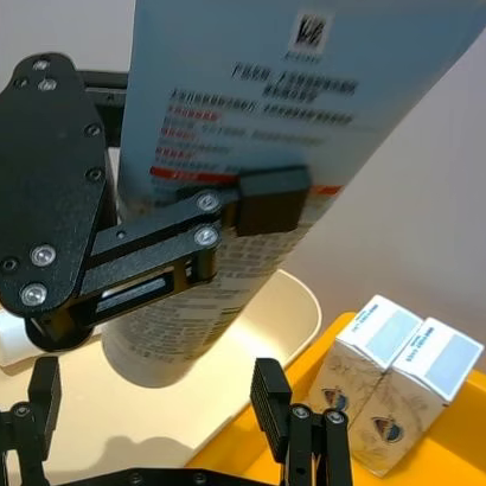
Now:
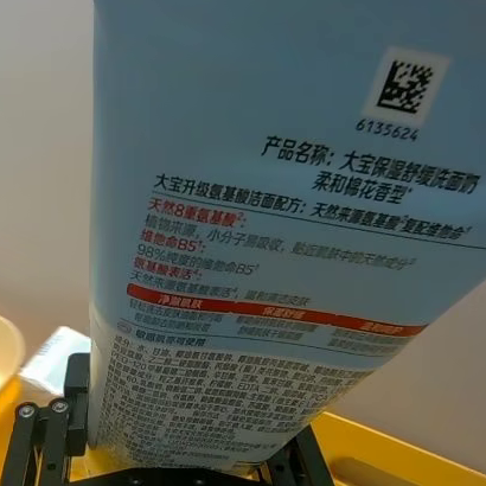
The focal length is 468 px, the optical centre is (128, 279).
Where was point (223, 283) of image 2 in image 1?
moved
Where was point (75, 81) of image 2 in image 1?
out of view
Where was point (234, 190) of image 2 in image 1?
moved
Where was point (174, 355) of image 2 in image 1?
moved
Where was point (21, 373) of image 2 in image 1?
[342, 339]
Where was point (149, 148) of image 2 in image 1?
moved
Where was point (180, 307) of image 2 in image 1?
moved
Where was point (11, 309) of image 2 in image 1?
[302, 273]
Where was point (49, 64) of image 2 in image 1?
out of view
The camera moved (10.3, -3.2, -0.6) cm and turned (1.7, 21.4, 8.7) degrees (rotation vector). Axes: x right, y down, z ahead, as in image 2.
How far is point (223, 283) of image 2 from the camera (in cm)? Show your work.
In image 1: it moved, so can't triangulate
Depth: about 7.2 cm
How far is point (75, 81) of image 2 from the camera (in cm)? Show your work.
In image 1: out of view, so can't triangulate
Depth: about 28.8 cm
